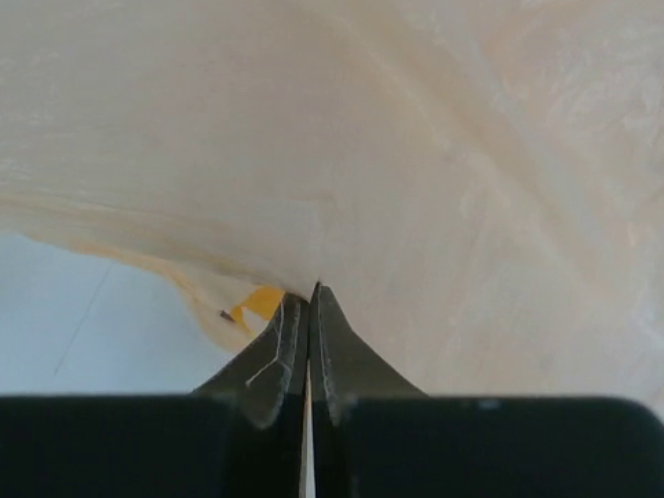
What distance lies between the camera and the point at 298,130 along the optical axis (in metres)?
0.20

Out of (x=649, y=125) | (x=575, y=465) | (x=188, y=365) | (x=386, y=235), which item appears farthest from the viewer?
(x=649, y=125)

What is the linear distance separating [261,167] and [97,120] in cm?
5.6

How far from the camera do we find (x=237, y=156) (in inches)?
7.28

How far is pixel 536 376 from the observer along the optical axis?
26.8cm

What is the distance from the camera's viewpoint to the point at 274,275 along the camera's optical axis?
0.20m

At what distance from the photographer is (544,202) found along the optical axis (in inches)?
9.93

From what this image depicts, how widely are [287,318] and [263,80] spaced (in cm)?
10.3

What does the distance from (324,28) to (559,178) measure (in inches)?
5.26

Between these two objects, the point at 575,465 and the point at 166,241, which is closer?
the point at 575,465

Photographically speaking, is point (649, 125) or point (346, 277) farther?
point (649, 125)

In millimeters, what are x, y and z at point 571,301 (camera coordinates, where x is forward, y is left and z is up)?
(270, -118, -26)

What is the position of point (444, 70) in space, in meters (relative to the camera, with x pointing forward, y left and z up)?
(0.215, -0.045, 0.072)

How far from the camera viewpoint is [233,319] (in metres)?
0.19

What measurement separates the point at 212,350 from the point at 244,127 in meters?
0.08

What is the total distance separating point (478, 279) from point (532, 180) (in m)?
0.05

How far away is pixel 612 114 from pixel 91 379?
25.6 centimetres

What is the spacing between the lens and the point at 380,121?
0.21 meters

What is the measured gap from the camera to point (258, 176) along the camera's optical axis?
0.19m

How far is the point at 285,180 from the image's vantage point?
0.636 feet

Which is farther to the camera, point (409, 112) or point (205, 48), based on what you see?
point (409, 112)

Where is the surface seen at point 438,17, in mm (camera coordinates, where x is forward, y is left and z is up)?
(209, -42, 92)

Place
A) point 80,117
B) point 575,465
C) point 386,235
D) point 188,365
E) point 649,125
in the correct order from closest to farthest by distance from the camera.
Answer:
point 575,465, point 80,117, point 188,365, point 386,235, point 649,125
